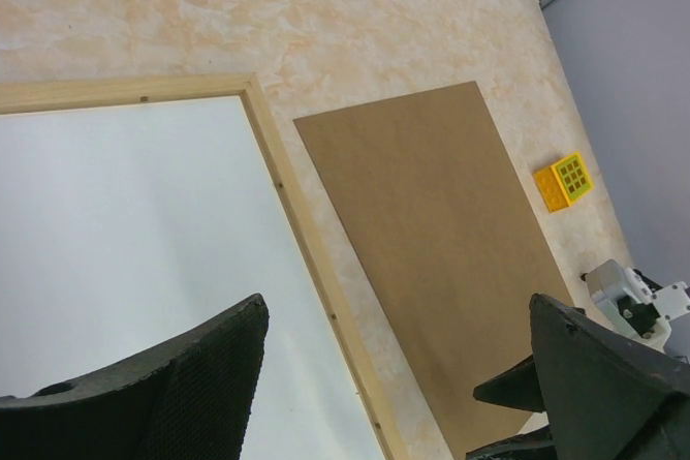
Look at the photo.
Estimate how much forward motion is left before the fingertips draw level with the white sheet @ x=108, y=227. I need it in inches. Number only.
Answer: 5.0
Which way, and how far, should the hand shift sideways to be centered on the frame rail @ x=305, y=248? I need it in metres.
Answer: 0.083 left
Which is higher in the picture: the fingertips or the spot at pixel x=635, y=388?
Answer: the fingertips
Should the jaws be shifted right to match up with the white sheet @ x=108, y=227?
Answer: no
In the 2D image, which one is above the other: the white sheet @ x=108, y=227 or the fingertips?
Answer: the white sheet @ x=108, y=227
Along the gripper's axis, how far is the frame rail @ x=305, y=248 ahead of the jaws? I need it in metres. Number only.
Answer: 0.171
